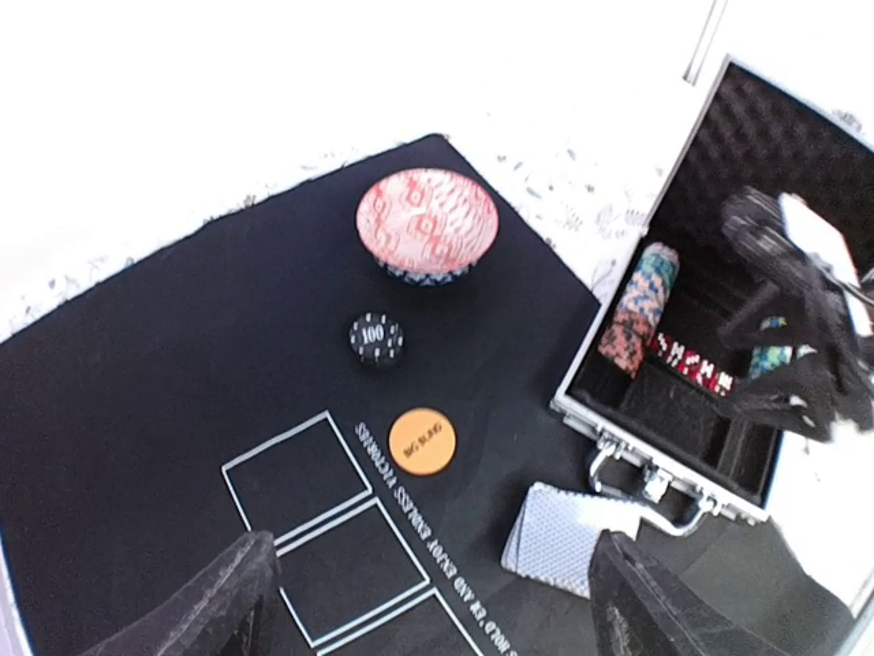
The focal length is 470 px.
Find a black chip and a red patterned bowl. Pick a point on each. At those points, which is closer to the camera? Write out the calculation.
Black chip: pixel (374, 335), depth ≈ 36.7 cm
Red patterned bowl: pixel (426, 219), depth ≈ 43.3 cm
Depths: 36.7 < 43.3
Answer: black chip
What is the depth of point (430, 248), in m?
0.424
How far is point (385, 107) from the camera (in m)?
0.501
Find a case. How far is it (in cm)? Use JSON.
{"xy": [757, 137], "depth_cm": 28.1}
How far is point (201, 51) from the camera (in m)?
0.338
